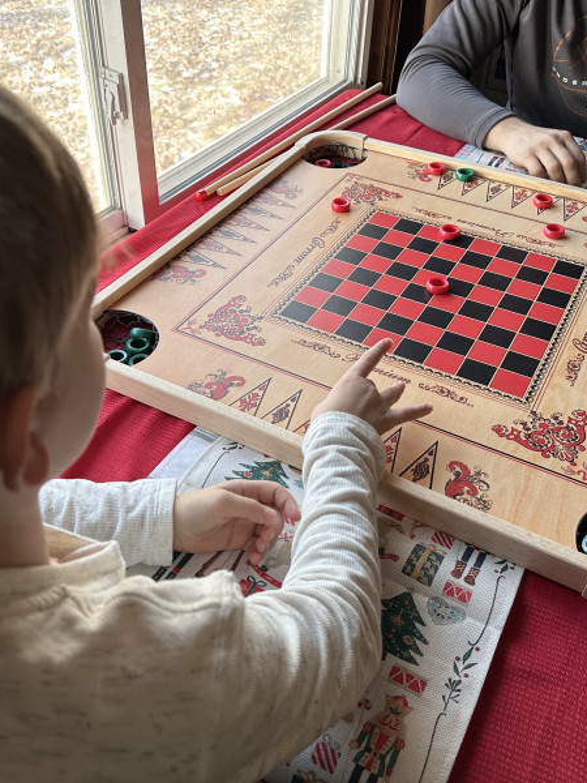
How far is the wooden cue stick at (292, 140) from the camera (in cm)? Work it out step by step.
Opposite edges: (197, 198), (382, 85)
Real size: about 43.9 cm
Size in the image = sqrt((382 - 197)^2 + (198 - 85)^2) = 217 px
Focal length: about 710 px
Distance = focal length * real size / size in the image = 710 * 43.9 / 217 = 143.6 cm
